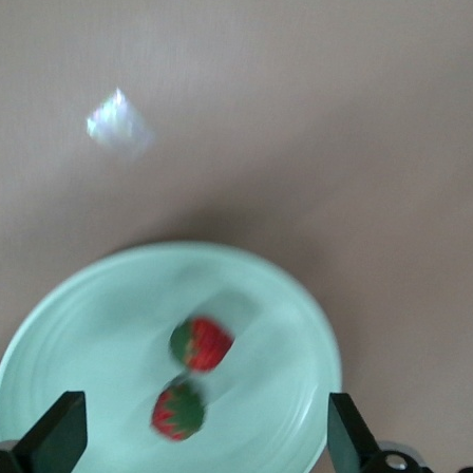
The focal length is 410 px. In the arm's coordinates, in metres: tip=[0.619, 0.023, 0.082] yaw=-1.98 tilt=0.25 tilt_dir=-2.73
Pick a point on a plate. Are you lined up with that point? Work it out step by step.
Plate: at (83, 337)
Going straight down, the gripper lands at: (193, 327)
Error right in the image ≈ -0.061 m
Error up in the image ≈ -0.003 m
Image right, in the arm's axes = (cos(yaw), sin(yaw)) = (cos(-1.98), sin(-1.98)) = (-0.398, -0.917)
Image up, in the arm's axes = (-sin(yaw), cos(yaw)) = (0.917, -0.398)
Move = error right * image right + error up * image up = -0.061 * (-0.398, -0.917) + (-0.003) * (0.917, -0.398) = (0.022, 0.057) m
Goal = tip + move = (0.619, 0.023) + (0.022, 0.057) = (0.641, 0.080) m
Distance to move = sqrt(0.022^2 + 0.057^2) = 0.061 m
Lined up (within 0.02 m)? 0.061 >= 0.02, so no
